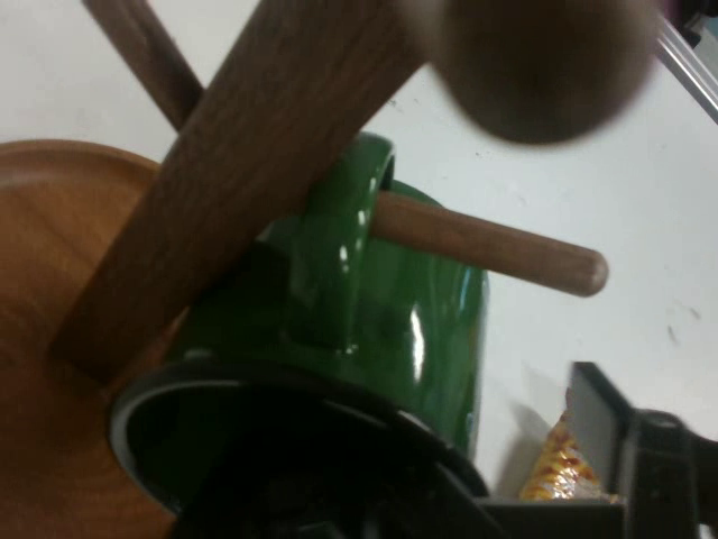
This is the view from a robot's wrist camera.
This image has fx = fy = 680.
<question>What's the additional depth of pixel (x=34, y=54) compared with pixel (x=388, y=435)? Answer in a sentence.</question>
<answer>That's about 5.7 in.</answer>
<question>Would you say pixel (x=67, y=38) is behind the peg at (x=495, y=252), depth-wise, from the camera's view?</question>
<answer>Yes.</answer>
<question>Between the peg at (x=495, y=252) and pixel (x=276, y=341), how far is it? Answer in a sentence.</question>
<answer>My estimate is 1.9 in.</answer>
